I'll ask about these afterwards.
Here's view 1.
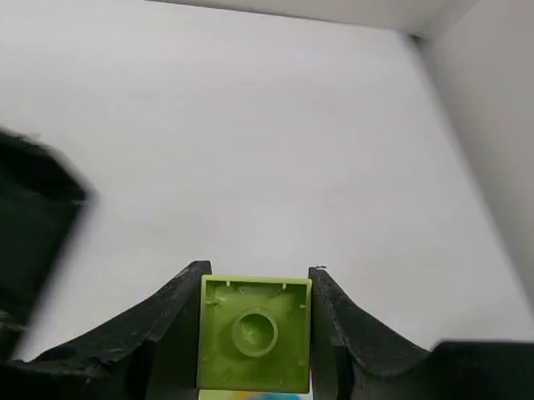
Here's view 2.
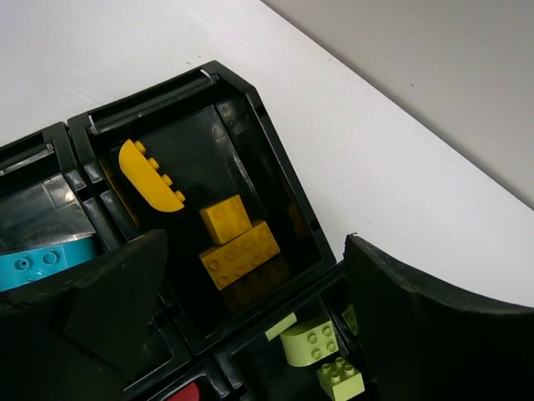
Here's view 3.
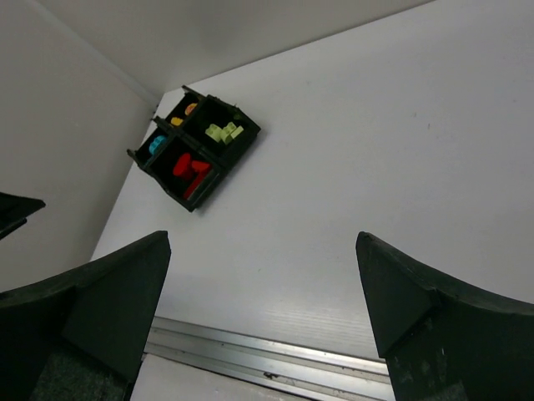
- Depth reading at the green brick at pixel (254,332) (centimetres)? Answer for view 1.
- The camera is separated from the green brick at pixel (254,332) by 12.4 cm.
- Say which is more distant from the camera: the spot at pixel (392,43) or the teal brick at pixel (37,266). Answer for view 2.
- Of the spot at pixel (392,43) and the teal brick at pixel (37,266), the more distant from the viewpoint is the spot at pixel (392,43).
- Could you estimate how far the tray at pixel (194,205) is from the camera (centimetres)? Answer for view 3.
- Relative to the camera, the tray at pixel (194,205) sits at a depth of 71.1 cm.
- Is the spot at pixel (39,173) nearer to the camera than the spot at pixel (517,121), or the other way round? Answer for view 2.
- Checking the spot at pixel (517,121) against the spot at pixel (39,173), the one with less depth is the spot at pixel (39,173).
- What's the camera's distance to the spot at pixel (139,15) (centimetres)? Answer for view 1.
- The camera's distance to the spot at pixel (139,15) comes out to 57.5 cm.
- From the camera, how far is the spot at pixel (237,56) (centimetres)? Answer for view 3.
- Relative to the camera, the spot at pixel (237,56) sits at a depth of 91.7 cm.
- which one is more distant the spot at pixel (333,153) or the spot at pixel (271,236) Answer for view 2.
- Seen from the camera, of the spot at pixel (333,153) and the spot at pixel (271,236) the further one is the spot at pixel (333,153).
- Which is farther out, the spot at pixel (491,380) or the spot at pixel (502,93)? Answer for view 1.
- Depth comparison of the spot at pixel (491,380) and the spot at pixel (502,93): the farther is the spot at pixel (502,93).
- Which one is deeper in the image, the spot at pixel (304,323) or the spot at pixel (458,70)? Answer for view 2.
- Of the spot at pixel (458,70) and the spot at pixel (304,323), the one with the larger depth is the spot at pixel (304,323).
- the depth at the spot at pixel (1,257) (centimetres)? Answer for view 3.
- The spot at pixel (1,257) sits 75.8 cm from the camera.
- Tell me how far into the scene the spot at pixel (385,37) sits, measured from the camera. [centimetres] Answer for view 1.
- From the lens, the spot at pixel (385,37) is about 79.7 cm away.
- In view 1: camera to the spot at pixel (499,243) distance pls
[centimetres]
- The range from the camera to the spot at pixel (499,243) is 70.6 cm.
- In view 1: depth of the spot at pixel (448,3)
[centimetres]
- Along the camera's viewing axis, the spot at pixel (448,3) is 77.4 cm out.
